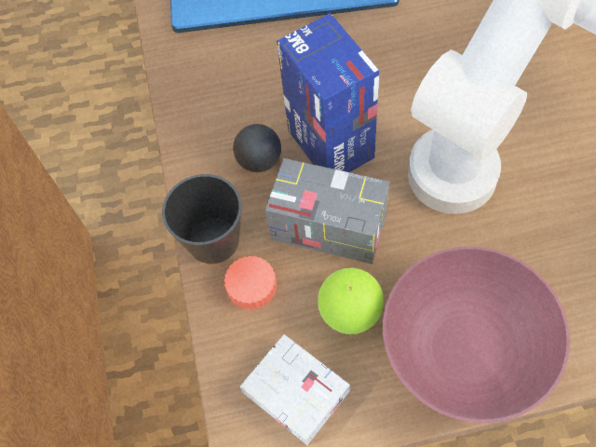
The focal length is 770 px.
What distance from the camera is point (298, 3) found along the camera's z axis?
40.35 inches

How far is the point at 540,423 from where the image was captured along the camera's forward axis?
1.656 meters

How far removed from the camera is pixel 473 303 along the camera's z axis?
827 mm

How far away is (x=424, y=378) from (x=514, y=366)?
95 mm

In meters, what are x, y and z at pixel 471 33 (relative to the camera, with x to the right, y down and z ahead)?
(0.225, -0.247, 1.000)

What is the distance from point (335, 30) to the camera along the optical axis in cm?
80.0

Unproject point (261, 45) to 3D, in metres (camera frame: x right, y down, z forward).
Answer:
(-0.048, -0.233, 1.012)

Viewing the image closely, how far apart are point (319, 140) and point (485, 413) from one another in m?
0.332

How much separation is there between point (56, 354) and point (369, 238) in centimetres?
83.5

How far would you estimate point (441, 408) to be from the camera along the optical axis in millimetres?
748

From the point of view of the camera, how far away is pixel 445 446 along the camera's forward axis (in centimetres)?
164.6

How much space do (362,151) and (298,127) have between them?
0.080 meters

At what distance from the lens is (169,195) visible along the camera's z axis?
0.829 metres

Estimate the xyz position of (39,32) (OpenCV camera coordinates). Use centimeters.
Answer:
(-74.4, -55.1, 223.7)

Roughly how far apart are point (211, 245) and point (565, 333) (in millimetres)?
365

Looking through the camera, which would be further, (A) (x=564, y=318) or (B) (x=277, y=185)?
(B) (x=277, y=185)

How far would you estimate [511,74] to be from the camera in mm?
739

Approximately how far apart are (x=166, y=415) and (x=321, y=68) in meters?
1.144

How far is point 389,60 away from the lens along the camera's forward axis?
989 millimetres
